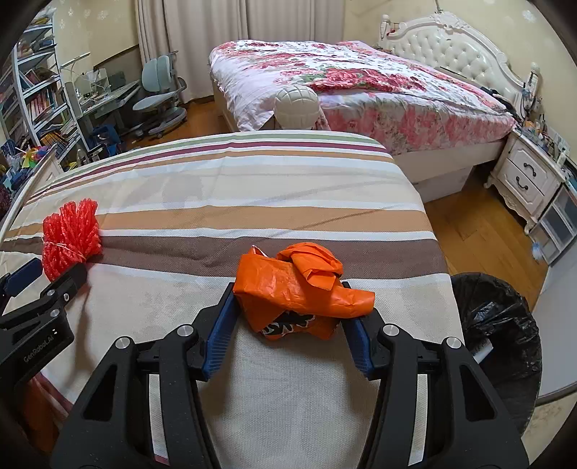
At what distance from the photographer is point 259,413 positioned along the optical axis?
3.20 inches

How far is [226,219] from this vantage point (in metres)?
0.160

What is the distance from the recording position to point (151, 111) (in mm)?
1861

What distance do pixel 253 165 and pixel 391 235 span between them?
0.456 ft

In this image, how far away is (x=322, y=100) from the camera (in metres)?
0.421

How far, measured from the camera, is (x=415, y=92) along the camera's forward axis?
1.717 ft

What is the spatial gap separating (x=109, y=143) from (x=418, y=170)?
6.772 feet

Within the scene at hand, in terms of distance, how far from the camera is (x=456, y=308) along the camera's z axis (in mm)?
112

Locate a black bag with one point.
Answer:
[501,325]

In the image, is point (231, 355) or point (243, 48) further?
point (243, 48)

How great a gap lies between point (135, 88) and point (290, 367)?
2.601 metres

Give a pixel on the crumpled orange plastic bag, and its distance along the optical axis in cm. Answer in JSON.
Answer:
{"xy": [299, 289], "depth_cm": 9.0}

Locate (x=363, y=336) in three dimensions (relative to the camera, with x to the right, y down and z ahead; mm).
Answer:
(27, 37, 72)

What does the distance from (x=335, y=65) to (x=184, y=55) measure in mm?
2193

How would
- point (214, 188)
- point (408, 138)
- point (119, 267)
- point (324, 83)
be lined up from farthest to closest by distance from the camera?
1. point (408, 138)
2. point (324, 83)
3. point (214, 188)
4. point (119, 267)

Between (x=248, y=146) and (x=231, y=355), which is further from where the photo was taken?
(x=248, y=146)

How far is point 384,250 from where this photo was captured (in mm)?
141

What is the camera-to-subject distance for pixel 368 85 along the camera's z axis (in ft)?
1.487

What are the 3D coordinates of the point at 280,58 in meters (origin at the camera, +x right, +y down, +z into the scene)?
(-0.035, -0.700, 0.695)
